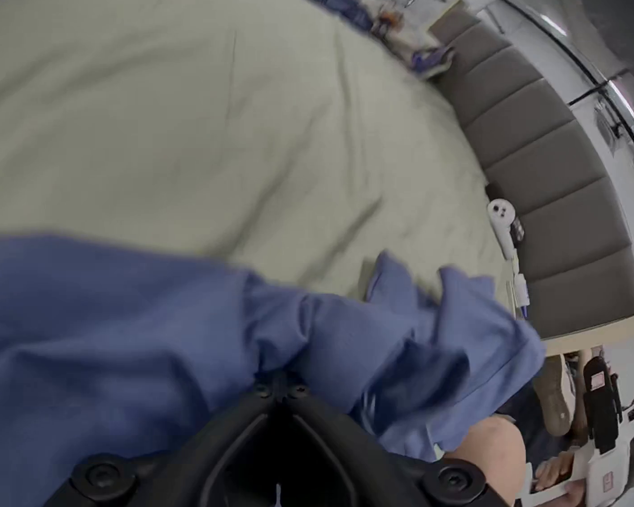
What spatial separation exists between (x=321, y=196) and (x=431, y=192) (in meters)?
0.186

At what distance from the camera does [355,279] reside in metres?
0.166

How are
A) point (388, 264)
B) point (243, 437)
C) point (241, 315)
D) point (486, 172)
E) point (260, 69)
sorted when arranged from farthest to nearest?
1. point (486, 172)
2. point (260, 69)
3. point (388, 264)
4. point (241, 315)
5. point (243, 437)

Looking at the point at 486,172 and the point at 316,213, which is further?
the point at 486,172

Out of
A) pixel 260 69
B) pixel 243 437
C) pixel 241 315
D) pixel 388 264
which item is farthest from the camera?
pixel 260 69

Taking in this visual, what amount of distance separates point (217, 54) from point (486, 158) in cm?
72.5

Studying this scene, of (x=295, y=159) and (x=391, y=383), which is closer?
(x=391, y=383)

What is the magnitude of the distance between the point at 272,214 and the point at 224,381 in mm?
94

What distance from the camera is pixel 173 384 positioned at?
84 millimetres

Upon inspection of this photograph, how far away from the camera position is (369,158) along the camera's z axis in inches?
9.18

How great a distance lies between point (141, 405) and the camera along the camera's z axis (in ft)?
0.244

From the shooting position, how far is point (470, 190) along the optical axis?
0.409m

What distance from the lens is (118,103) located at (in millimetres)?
109

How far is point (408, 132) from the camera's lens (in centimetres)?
32.9

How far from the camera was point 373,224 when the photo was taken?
0.199 meters

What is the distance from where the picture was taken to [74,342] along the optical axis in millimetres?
64

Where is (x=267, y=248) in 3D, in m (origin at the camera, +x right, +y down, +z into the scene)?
(-0.027, -0.003, 0.136)

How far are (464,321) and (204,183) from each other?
0.189m

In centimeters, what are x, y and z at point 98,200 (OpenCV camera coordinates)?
(-10.3, -2.7, 8.9)

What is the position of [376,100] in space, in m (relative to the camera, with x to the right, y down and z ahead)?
(0.088, -0.211, 0.311)

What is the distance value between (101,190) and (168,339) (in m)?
0.081

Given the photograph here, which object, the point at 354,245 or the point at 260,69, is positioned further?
the point at 260,69

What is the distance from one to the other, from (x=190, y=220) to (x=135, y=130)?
7.0 centimetres
